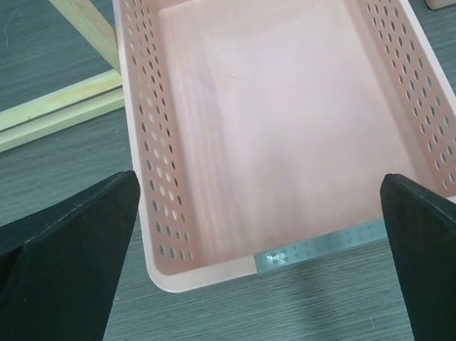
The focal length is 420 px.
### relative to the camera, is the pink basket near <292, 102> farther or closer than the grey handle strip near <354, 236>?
farther

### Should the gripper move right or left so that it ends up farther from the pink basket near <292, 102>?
left

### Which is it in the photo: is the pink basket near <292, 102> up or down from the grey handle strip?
up

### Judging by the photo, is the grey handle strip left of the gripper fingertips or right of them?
right

